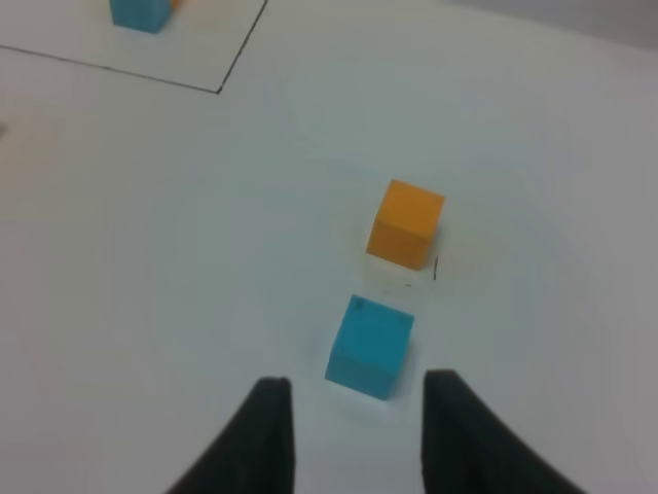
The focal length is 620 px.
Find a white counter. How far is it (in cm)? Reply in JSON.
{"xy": [154, 258], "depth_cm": 42.2}
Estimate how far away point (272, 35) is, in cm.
59.3
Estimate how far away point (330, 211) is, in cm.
46.9
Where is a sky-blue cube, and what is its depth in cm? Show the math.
Location: (371, 346)
Edges: (356, 390), (386, 307)
Size in pixels = √((386 - 356)² + (390 - 307)²) = 88 px
Actual size ≈ 5.3 cm
Distance from the camera = focal length × actual size / size in pixels = 620 × 5.3 / 88 = 37.3 cm
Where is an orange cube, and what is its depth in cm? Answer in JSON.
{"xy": [405, 224], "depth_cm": 41.8}
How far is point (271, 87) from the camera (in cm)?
54.7
